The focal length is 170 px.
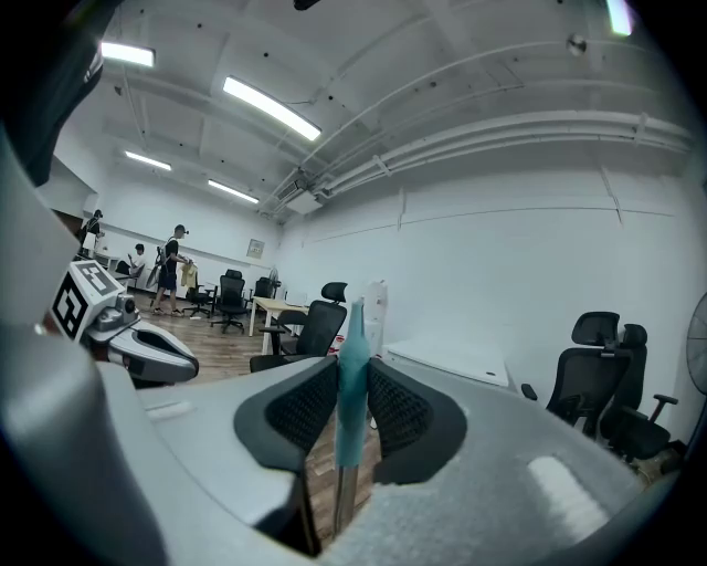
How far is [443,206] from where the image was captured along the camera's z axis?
1624 millimetres

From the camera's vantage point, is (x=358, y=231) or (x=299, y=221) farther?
(x=299, y=221)

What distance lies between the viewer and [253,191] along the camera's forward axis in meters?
3.488

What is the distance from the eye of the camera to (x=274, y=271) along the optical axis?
12.497ft

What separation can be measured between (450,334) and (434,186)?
166.6 centimetres

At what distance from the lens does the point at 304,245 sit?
3.664 metres

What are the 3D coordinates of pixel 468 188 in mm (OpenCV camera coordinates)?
(1236, -961, 1435)

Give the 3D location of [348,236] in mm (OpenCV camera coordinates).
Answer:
(-71, -693, 2649)

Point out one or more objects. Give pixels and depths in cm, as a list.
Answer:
- broom handle (354, 333): 10.2 cm

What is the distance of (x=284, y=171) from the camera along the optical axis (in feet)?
9.645

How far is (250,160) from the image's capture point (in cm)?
260.1

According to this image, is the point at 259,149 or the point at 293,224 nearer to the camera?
the point at 259,149

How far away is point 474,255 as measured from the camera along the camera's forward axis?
1324mm

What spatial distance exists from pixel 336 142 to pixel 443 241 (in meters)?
2.221

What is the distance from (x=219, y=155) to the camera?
235.0 cm

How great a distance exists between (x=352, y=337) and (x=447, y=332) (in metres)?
1.612

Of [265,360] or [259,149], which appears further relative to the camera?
[259,149]

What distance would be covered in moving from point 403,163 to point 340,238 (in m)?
1.535
